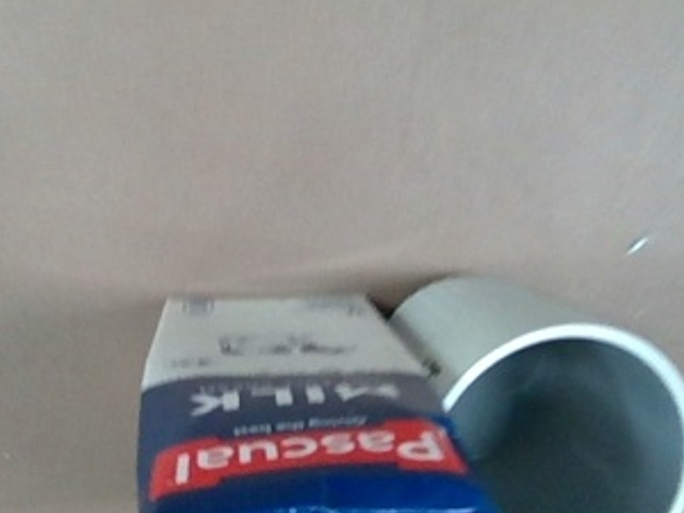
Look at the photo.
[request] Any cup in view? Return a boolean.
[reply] true
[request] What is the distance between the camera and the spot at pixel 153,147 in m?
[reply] 0.307m
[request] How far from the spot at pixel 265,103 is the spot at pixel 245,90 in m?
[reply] 0.008m
